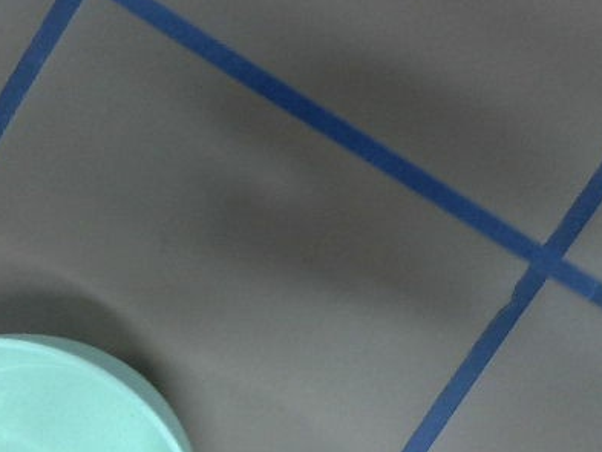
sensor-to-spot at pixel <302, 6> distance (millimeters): 301
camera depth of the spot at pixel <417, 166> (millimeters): 306
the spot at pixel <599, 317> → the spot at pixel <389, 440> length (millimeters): 105
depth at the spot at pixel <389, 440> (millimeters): 315
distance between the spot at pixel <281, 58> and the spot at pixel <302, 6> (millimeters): 23
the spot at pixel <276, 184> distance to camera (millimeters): 306
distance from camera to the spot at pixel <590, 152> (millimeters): 306
